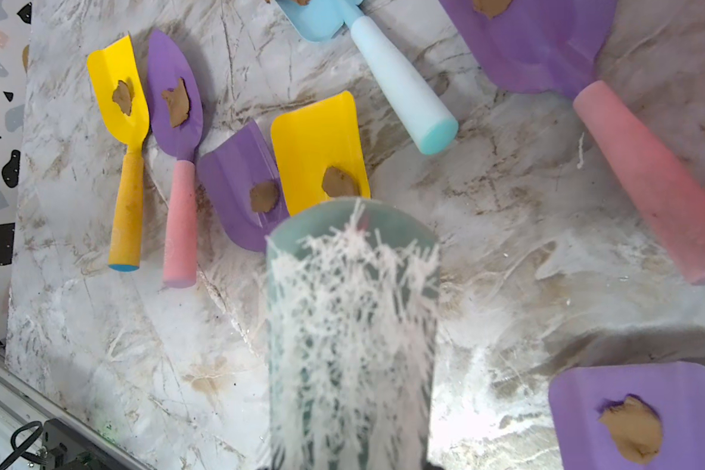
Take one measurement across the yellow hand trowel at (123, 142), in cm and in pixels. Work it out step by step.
Actual size ≈ 20.2 cm
Opposite edges: (113, 44), (137, 269)
Size in the image = √((137 - 113)² + (269 - 44)²) = 226 px
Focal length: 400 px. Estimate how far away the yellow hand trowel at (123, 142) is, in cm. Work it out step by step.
Depth = focal length × actual size / size in the image = 400 × 20.2 / 226 = 35.8 cm
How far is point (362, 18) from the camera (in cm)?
26.3
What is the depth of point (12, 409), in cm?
51.5
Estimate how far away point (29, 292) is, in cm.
49.3
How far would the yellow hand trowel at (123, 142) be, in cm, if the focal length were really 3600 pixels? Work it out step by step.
Depth = focal length × actual size / size in the image = 3600 × 20.2 / 226 = 321.8 cm
